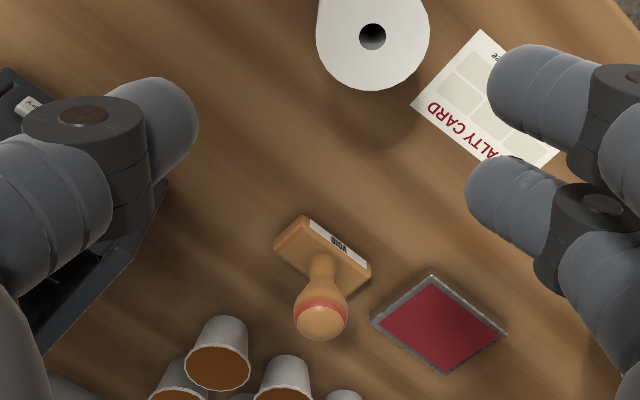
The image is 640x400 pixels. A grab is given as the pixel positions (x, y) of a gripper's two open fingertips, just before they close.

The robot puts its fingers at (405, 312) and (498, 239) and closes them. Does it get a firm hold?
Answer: No

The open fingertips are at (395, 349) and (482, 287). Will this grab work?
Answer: Yes

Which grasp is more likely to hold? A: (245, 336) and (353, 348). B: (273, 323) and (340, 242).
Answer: B

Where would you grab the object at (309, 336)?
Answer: [[272, 263], [372, 315]]

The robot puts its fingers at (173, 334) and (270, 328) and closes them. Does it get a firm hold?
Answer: Yes

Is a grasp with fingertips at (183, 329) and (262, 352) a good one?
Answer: Yes

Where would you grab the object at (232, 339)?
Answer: [[177, 330], [269, 348]]

